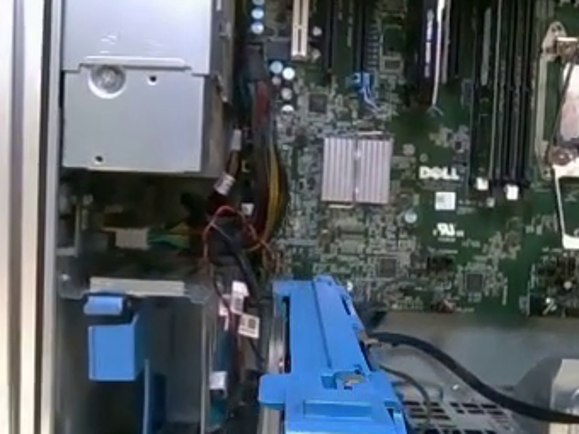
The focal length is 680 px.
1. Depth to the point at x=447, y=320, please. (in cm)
Somewhere near 47 centimeters.
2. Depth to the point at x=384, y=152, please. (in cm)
Somewhere near 45 centimeters.
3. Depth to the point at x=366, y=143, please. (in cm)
Somewhere near 45 centimeters.
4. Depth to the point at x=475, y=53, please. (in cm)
Somewhere near 45 centimeters.
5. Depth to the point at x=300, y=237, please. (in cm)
Somewhere near 45 centimeters.
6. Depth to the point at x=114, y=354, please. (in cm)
Somewhere near 31 centimeters.
